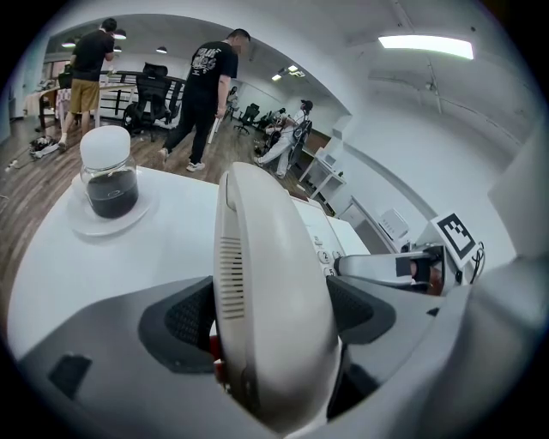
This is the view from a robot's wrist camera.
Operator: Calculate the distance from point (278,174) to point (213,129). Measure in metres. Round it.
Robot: 1.5 m
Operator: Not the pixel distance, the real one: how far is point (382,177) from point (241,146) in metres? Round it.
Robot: 3.1 m
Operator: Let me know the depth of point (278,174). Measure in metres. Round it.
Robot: 2.6 m
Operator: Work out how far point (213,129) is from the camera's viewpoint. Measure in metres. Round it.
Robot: 2.0 m
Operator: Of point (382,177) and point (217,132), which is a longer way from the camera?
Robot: Point (217,132)
